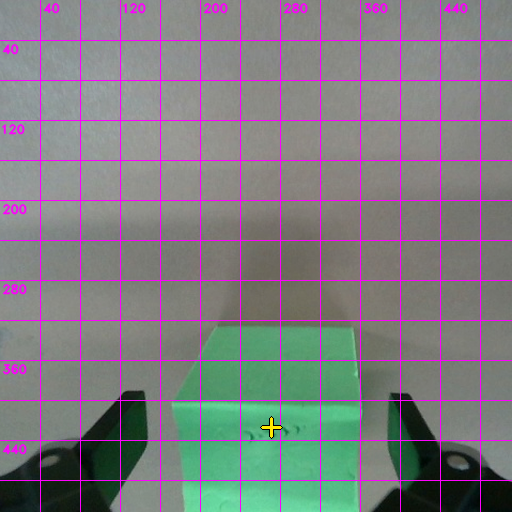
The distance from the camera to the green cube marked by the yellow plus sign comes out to 0.127 m.
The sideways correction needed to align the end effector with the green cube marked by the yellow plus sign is 0.004 m right.
